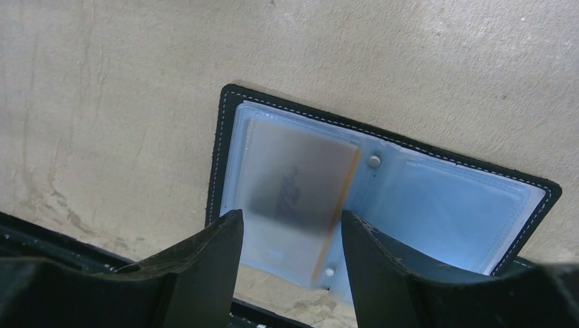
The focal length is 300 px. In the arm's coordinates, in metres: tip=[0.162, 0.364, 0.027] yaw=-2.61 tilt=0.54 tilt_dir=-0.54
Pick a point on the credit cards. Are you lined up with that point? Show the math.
Credit cards: at (301, 178)
Going straight down, the gripper lands at: (297, 209)
Offset right in the picture ≈ 0.002 m
Offset up in the picture ≈ 0.019 m
Picture right, in the arm's axes = (cos(yaw), sin(yaw)) = (cos(-2.61), sin(-2.61)) = (-0.862, -0.507)
Picture up, in the arm's axes = (-sin(yaw), cos(yaw)) = (0.507, -0.862)
Move = offset right × picture right + offset up × picture up = 0.002 × (-0.862, -0.507) + 0.019 × (0.507, -0.862) = (0.008, -0.017) m
New position = tip + move = (0.162, 0.364) + (0.008, -0.017) = (0.170, 0.347) m
Distance to move = √(0.008² + (-0.017)²) = 0.019 m
Lined up (within 0.02 m)? 0.019 < 0.02, so yes
